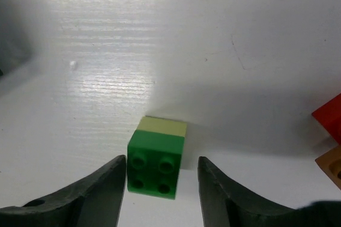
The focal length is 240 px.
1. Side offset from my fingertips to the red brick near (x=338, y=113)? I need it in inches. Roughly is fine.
I'd say 4 in to the right.
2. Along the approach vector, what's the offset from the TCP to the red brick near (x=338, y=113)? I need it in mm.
Estimated 13 mm.
